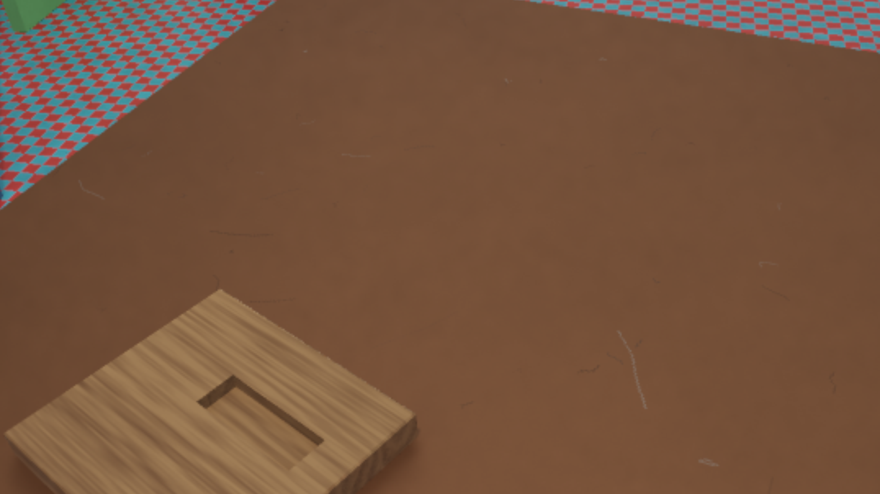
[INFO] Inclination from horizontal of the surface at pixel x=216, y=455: 0 degrees
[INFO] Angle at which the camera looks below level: 38 degrees
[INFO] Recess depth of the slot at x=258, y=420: 5 millimeters
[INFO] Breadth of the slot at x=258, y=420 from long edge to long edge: 12 millimeters
